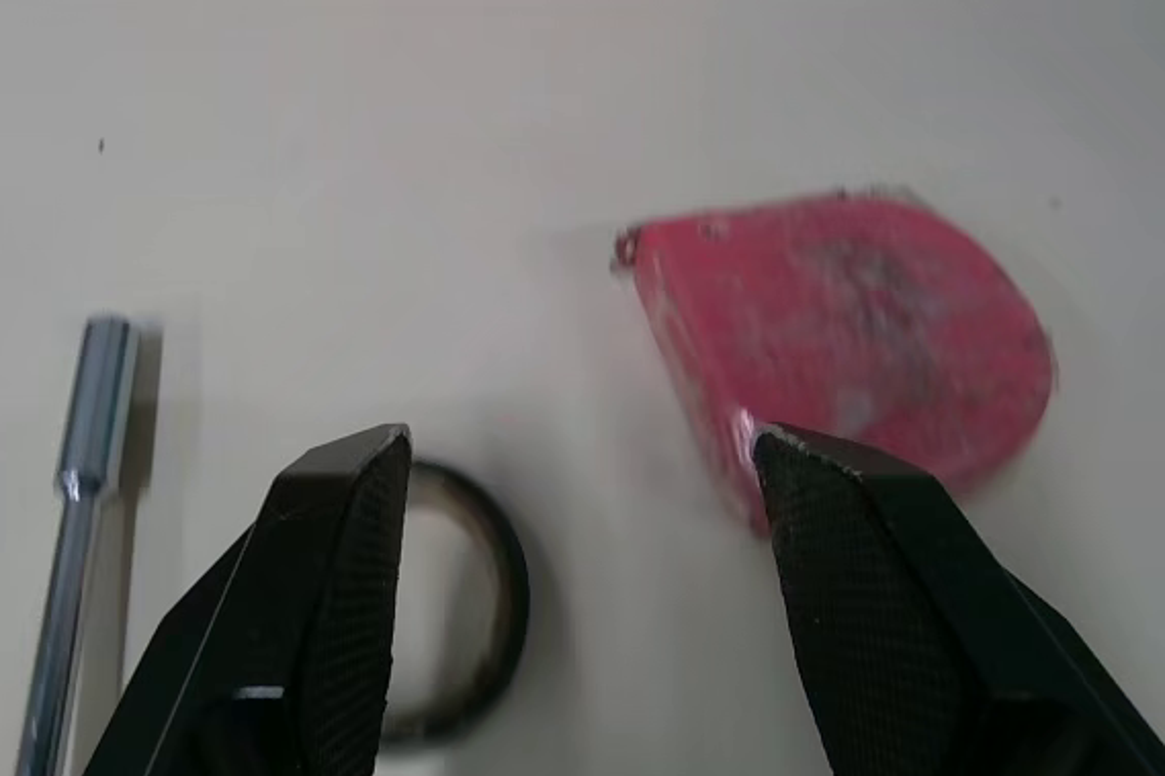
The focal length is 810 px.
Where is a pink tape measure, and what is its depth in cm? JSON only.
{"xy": [860, 347], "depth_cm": 12.9}
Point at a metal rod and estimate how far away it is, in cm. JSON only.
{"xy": [70, 553], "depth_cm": 11.9}
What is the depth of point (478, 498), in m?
0.129
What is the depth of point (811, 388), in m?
0.125
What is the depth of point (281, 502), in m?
0.075
